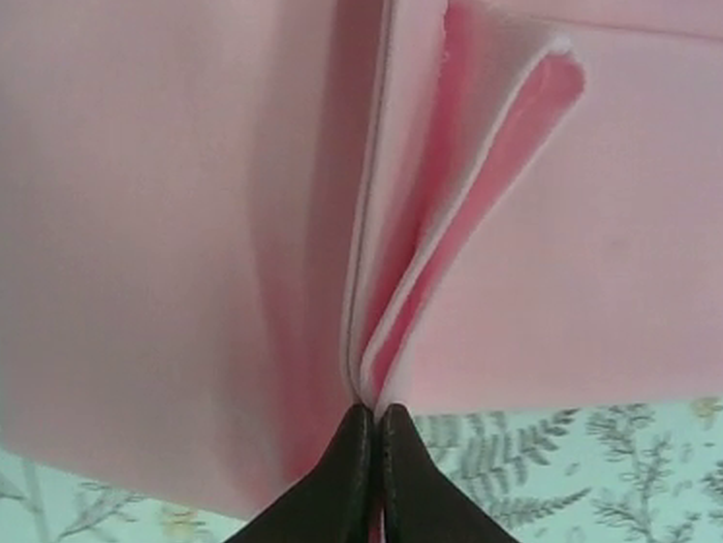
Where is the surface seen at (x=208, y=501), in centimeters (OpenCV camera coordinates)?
(-4.1, 6.1, 20.0)

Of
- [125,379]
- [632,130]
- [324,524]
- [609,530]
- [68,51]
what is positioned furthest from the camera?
[609,530]

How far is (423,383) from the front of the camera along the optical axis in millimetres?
228

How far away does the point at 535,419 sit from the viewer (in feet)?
0.806

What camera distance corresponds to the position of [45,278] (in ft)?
0.623

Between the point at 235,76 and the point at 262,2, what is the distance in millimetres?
18

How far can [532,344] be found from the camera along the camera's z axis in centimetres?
23.4

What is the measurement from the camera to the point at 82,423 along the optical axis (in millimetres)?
201

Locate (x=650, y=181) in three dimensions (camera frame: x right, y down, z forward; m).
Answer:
(0.087, -0.027, 0.228)

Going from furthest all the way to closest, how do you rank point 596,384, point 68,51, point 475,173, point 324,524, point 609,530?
point 609,530 > point 596,384 > point 68,51 > point 475,173 > point 324,524

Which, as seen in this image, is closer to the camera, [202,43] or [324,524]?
[324,524]

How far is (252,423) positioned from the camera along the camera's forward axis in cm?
19.8

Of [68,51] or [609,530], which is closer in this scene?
[68,51]

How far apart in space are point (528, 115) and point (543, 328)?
0.102 metres

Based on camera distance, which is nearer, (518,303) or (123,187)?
(123,187)

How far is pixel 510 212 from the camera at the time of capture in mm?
220

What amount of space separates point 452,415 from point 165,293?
0.099 m

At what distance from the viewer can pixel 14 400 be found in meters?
0.201

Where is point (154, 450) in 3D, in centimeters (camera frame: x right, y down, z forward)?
(-5.5, 4.7, 20.0)

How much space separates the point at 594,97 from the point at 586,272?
0.169 feet

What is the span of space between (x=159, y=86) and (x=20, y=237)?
0.050 meters

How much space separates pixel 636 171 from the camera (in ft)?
0.741

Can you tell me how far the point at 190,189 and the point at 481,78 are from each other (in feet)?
0.257
